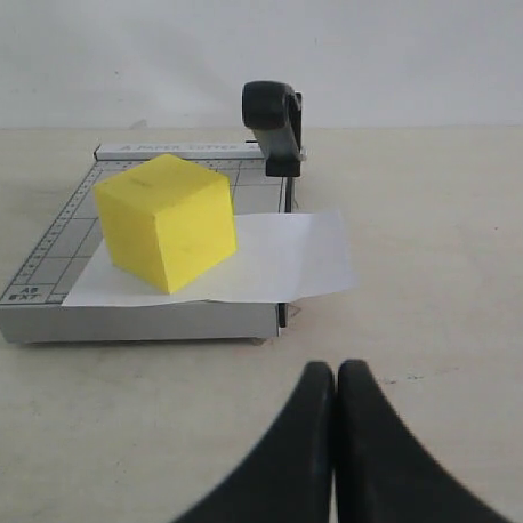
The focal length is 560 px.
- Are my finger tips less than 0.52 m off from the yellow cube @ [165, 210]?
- yes
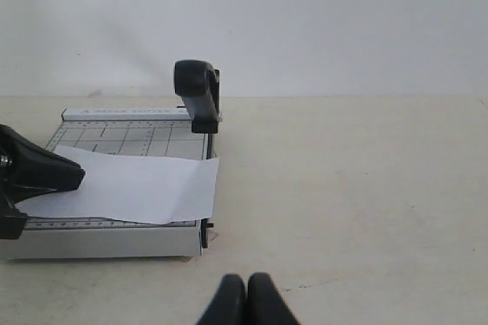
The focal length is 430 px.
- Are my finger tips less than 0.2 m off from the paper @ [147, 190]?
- no
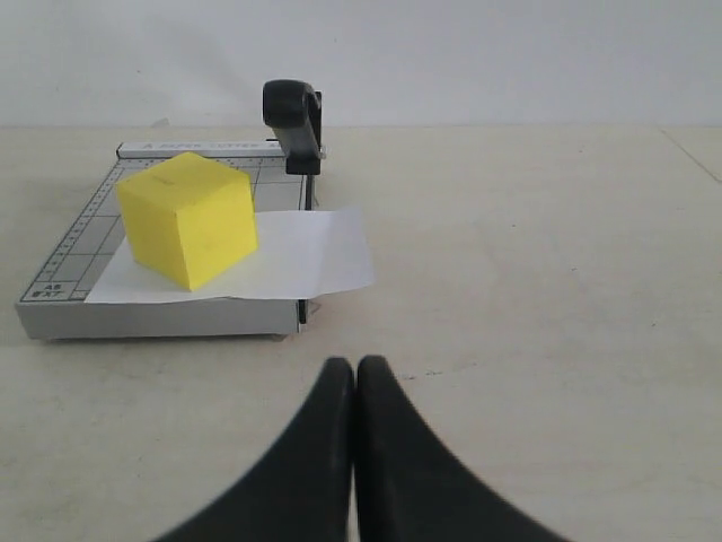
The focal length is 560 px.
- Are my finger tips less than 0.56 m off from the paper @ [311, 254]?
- yes
